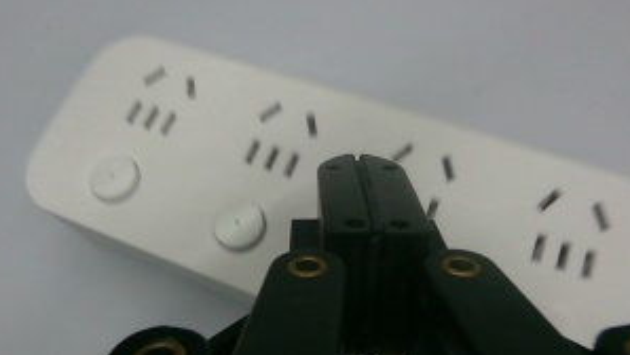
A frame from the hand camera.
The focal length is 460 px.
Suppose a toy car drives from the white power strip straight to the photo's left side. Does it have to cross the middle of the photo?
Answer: no
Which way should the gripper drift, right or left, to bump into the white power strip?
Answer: left
